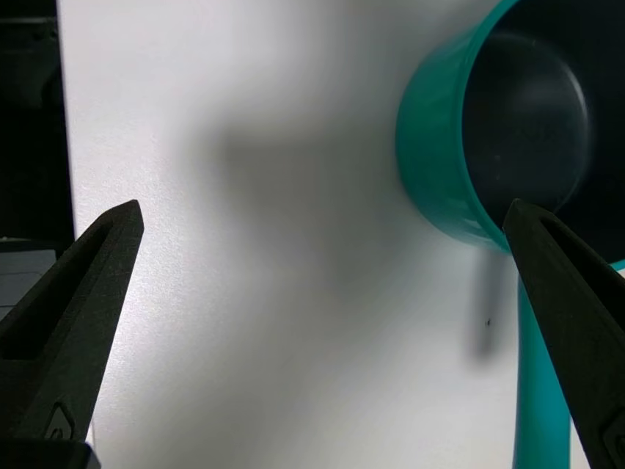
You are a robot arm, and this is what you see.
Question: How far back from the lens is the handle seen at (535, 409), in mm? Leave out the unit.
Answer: 190

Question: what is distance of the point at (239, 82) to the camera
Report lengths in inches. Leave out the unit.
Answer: 8.7

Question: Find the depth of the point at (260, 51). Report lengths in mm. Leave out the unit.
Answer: 223

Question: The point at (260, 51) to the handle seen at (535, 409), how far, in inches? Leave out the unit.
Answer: 7.6

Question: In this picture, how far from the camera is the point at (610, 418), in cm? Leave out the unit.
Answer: 8.7

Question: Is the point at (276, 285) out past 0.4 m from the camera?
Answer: No.

